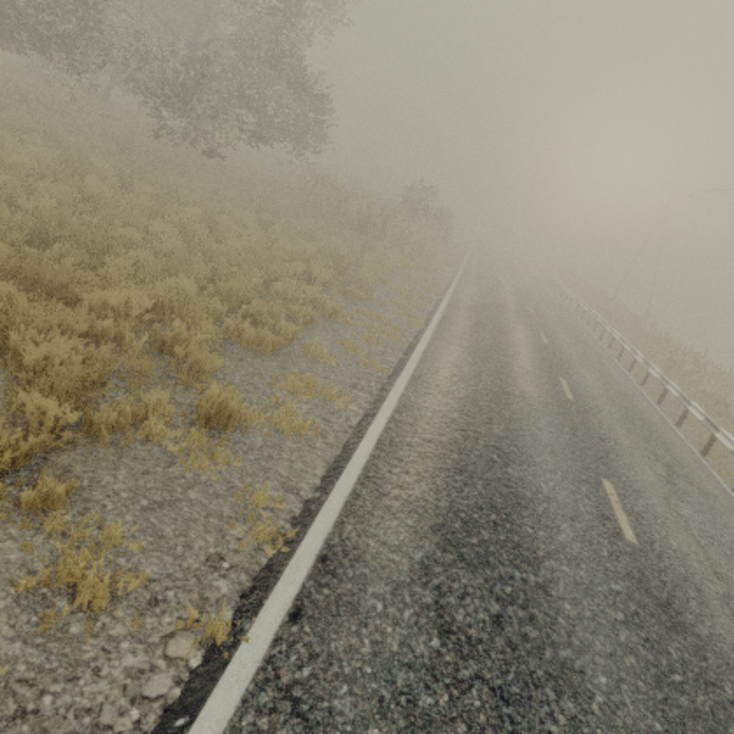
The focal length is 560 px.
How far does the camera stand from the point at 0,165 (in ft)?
37.0

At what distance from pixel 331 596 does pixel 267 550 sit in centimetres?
68

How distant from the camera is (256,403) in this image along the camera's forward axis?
7.25 metres

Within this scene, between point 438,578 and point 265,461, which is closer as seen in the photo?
point 438,578

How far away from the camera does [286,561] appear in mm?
4813

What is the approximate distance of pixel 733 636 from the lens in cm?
642

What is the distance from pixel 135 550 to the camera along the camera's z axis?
4456 millimetres

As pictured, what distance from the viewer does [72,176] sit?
12378mm

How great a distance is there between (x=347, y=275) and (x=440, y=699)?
12.6m

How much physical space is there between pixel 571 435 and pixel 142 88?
710 inches

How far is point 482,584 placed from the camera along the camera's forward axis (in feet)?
17.9

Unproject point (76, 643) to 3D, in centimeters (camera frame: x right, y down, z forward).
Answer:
(-175, 164, 367)

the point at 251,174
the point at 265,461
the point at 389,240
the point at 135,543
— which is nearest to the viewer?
the point at 135,543

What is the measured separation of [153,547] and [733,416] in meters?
18.6

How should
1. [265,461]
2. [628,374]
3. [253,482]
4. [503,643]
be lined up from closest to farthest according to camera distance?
[503,643]
[253,482]
[265,461]
[628,374]

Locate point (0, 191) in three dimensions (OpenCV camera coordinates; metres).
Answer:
(-6.43, -3.12, 9.80)

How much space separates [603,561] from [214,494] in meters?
4.49

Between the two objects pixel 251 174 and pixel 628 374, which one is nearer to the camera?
pixel 628 374

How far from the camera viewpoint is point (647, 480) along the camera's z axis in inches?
395

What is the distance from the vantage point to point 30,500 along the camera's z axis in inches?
171

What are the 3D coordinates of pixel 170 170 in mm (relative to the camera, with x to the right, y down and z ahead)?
(-6264, -6333, 17549)

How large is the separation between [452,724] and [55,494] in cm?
326

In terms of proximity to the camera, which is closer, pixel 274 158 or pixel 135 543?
pixel 135 543
